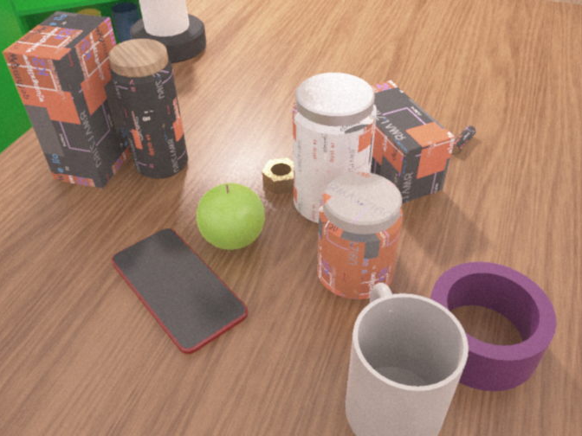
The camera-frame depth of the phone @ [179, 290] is 53.6 cm.
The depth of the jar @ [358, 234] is 47.0 cm.
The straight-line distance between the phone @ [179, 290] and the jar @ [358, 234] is 18.5 cm.
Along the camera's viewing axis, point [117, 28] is 161.3 cm out.
